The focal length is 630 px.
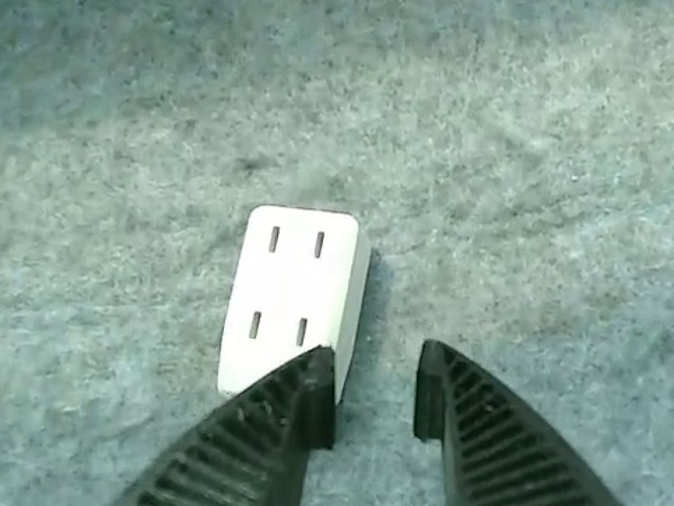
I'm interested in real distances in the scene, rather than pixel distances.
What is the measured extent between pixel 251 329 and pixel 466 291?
59 millimetres

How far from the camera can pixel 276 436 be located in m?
0.10

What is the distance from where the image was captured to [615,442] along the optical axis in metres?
0.16

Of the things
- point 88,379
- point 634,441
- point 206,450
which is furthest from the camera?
point 88,379

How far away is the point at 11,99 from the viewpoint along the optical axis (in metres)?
0.20

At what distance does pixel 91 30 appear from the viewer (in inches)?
8.19

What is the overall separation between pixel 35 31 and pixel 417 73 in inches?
4.88

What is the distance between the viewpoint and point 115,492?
0.17 meters

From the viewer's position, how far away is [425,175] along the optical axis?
180 mm

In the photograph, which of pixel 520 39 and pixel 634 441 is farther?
pixel 520 39

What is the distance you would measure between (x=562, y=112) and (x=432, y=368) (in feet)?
0.32

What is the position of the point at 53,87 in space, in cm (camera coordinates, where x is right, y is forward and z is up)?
(-8.8, 20.4, 5.2)

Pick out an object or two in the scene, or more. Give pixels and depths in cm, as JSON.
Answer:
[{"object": "socket block", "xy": [288, 301], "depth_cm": 15.6}]

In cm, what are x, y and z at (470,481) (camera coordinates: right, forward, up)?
(1.9, 9.0, -3.3)

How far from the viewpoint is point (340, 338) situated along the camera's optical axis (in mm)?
154

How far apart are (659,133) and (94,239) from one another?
0.544 ft

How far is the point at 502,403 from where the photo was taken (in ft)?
0.36

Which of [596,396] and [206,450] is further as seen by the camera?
[596,396]
